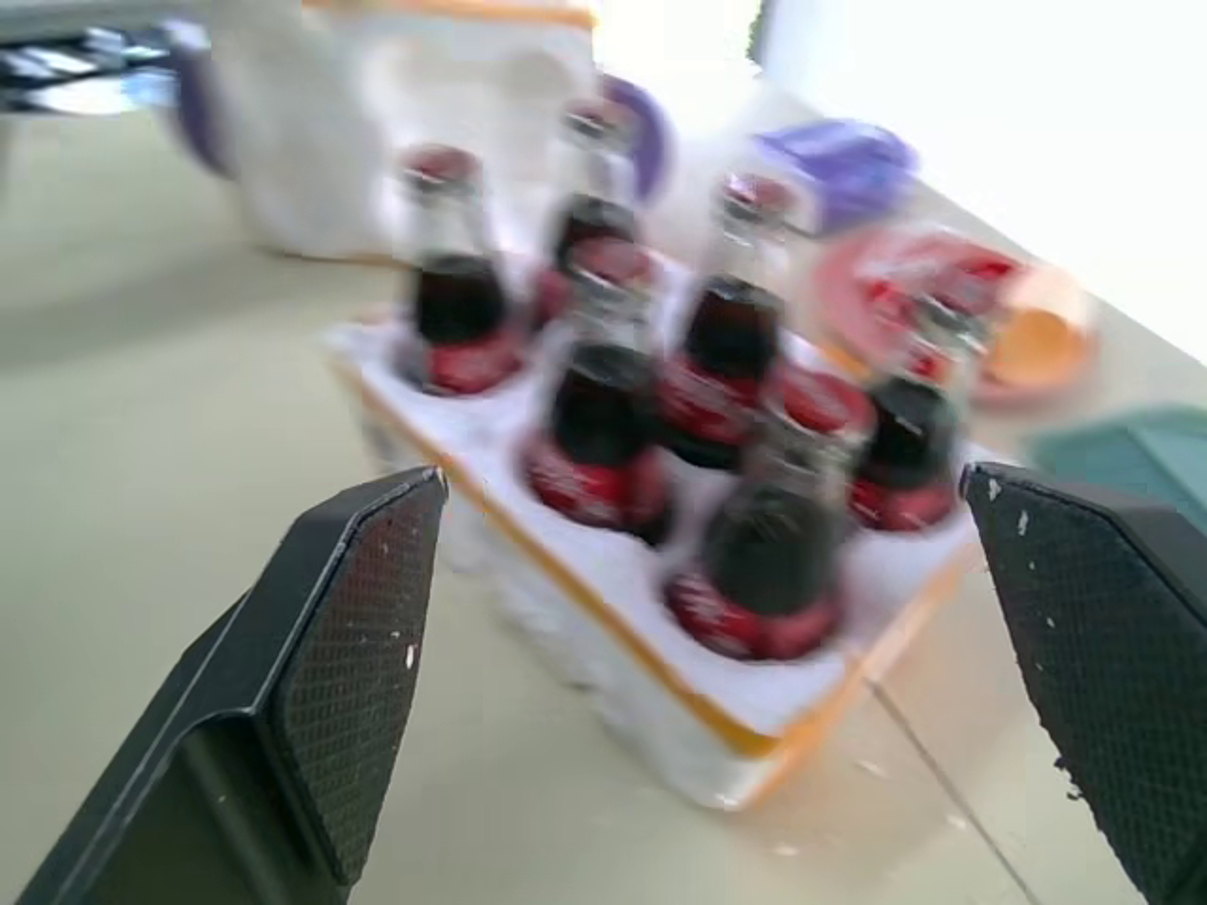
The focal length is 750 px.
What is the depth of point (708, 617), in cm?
24.4
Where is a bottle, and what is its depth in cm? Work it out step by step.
Pixel: (713, 378)
Edges: (694, 309), (778, 337)
Apparent span = sqrt((778 - 694)^2 + (337 - 309)^2) = 89 px
Physical span: about 3.6 cm
Distance from the camera = focal length * physical span / apparent span = 750 * 3.6 / 89 = 30.3 cm
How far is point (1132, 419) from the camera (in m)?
0.50
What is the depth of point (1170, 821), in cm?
6.5
